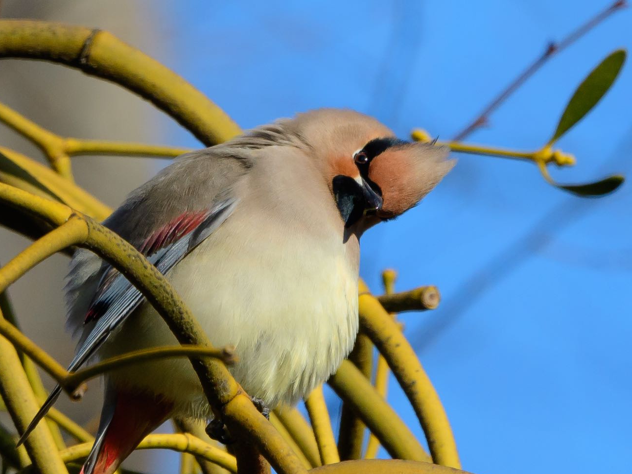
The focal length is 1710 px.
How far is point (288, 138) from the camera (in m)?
0.599
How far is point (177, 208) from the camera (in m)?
0.567
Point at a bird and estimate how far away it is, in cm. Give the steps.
Location: (241, 271)
Endpoints: (18, 442), (388, 130)
Span in pixels = √((388 − 18)² + (442 − 130)²) = 484 px
Actual span ≈ 15.6 cm
Distance = focal length × actual span ÷ span in pixels = 1710 × 15.6 ÷ 484 = 55.1 cm
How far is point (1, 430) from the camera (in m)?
0.538
